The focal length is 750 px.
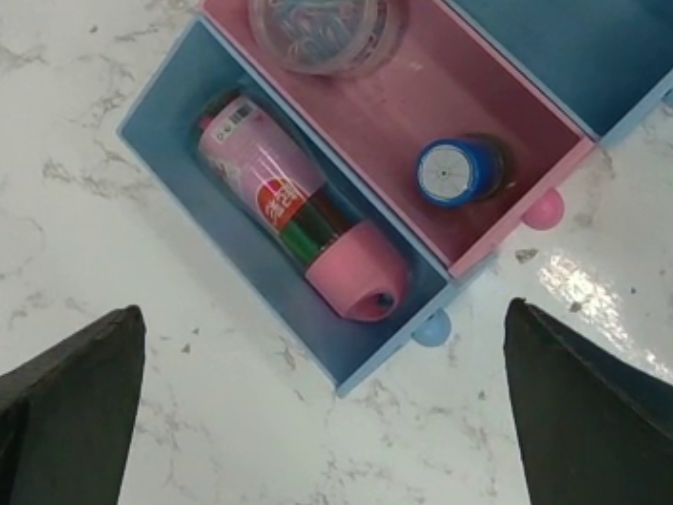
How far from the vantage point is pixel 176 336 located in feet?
1.468

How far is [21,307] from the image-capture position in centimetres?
49.2

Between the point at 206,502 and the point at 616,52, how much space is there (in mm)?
338

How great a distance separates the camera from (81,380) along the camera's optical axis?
0.111 m

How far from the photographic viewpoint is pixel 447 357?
384 mm

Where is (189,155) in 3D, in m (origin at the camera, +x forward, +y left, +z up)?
(0.374, 0.074, 0.049)

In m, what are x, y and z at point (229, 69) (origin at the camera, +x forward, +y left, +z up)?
(0.363, 0.052, 0.090)

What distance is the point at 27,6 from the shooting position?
1.503ft

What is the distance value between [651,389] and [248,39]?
26.8cm

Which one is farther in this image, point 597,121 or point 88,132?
point 88,132

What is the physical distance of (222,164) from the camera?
361 millimetres

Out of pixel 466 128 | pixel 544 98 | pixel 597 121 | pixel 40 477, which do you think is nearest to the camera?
pixel 40 477

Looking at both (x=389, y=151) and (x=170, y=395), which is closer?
(x=389, y=151)

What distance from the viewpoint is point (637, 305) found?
13.61 inches

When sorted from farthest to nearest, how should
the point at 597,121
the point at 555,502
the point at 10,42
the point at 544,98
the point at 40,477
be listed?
1. the point at 10,42
2. the point at 597,121
3. the point at 544,98
4. the point at 555,502
5. the point at 40,477

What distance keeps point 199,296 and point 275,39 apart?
16.9cm

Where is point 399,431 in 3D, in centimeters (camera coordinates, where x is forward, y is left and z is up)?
(40.0, -3.3, -9.5)

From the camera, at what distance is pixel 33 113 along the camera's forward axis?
0.467m

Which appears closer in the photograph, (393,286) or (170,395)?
(393,286)

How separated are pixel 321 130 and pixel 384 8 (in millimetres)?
64

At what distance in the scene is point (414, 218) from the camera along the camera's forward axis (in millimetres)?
312

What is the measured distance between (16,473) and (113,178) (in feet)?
1.248
